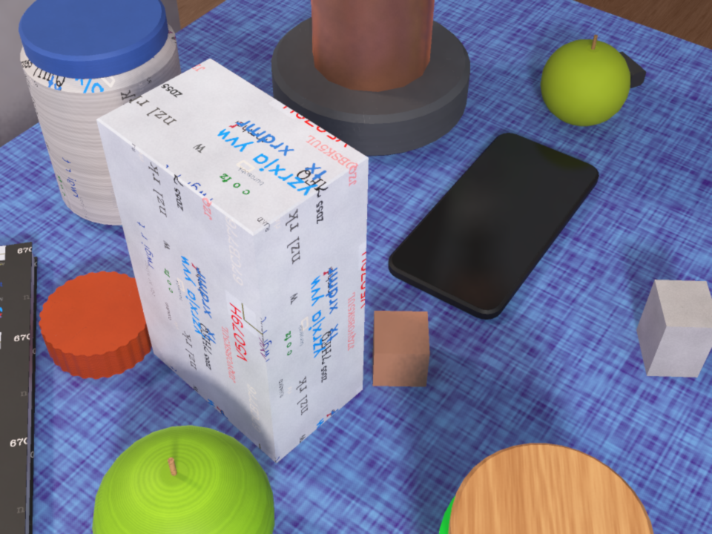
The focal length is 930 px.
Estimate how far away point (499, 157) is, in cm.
61.9
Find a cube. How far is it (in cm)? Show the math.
Pixel: (400, 348)
Edge pixels: (401, 311), (401, 386)
Size in pixels = 386 - 311 = 75 px
Actual size ≈ 4.0 cm
Distance = focal length × actual size / size in pixels = 930 × 4.0 / 75 = 49.6 cm
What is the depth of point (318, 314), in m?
0.418
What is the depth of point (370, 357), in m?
0.515
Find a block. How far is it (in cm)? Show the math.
Pixel: (676, 328)
Edge pixels: (673, 376), (675, 281)
Size in pixels = √((675 - 673)² + (376 - 281)²) = 95 px
Actual size ≈ 5.3 cm
Distance = focal length × actual size / size in pixels = 930 × 5.3 / 95 = 51.9 cm
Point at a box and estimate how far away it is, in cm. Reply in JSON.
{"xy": [245, 249], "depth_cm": 36.0}
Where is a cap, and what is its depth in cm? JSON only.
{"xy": [96, 325], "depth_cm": 50.2}
